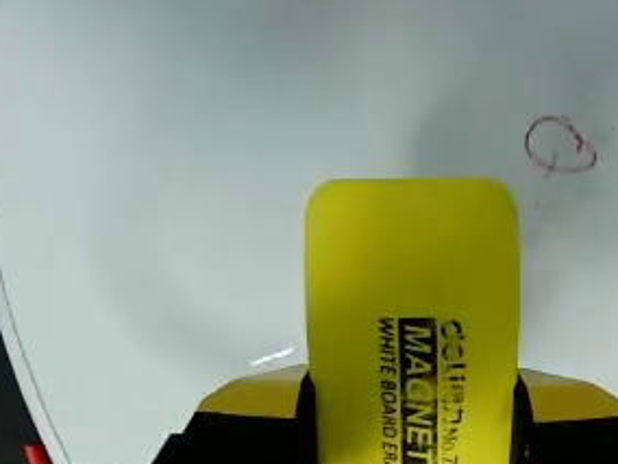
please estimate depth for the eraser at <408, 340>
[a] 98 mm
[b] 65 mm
[a]
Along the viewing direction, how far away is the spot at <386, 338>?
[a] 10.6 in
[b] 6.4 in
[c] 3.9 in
[c]
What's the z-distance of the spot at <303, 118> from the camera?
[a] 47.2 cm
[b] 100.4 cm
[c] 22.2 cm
[c]
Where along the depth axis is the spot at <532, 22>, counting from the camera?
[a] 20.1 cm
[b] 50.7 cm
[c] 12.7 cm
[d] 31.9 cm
[a]
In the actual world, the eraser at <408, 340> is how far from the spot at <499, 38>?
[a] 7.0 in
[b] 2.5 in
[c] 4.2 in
[a]
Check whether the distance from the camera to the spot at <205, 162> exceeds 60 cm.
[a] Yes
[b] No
[b]
